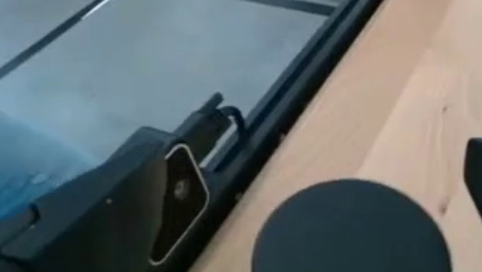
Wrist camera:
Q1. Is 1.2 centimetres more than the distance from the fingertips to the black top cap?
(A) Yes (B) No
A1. (B) No

